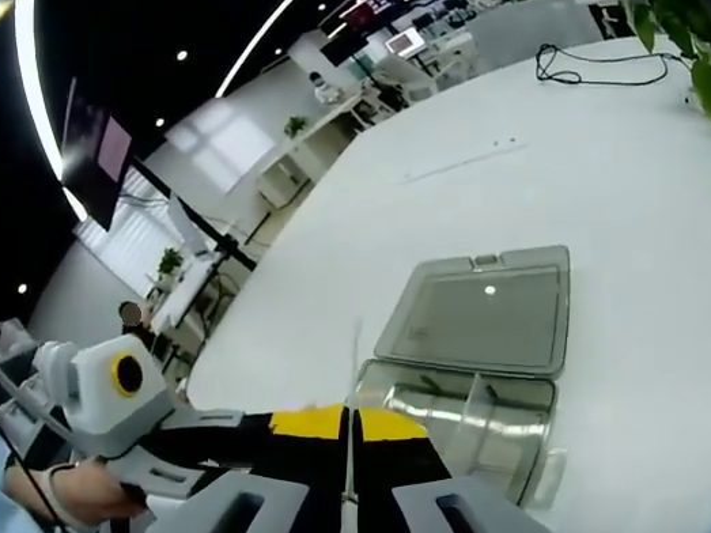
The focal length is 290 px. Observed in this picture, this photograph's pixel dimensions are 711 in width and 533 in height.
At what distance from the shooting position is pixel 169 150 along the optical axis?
158.50 inches

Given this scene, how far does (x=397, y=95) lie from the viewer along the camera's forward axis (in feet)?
11.373

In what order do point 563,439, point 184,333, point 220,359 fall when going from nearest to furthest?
point 563,439, point 220,359, point 184,333

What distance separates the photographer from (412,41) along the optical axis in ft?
6.561

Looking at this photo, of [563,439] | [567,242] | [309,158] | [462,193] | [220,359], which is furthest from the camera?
[309,158]

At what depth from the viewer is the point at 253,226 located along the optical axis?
16.010ft

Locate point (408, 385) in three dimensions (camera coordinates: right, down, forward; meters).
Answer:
(0.050, 0.110, 0.248)

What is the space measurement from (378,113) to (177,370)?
179.56 inches

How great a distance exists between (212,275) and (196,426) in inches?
27.85

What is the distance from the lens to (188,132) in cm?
419.8

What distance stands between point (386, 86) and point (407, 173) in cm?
362.9

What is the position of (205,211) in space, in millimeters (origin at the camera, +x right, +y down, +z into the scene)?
(-2549, -965, 4400)

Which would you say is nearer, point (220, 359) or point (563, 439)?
point (563, 439)

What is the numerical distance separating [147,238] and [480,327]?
514.5 centimetres

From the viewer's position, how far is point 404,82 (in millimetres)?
1902

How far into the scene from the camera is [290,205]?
4.564m

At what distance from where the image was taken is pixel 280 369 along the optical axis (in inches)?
15.81

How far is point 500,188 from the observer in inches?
13.73

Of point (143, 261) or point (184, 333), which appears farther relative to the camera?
point (143, 261)

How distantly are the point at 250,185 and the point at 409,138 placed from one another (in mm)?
4727

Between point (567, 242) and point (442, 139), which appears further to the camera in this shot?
point (442, 139)

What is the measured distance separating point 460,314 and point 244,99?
19.924 feet

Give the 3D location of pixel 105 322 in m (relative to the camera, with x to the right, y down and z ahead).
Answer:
(-4.149, 0.884, 3.363)
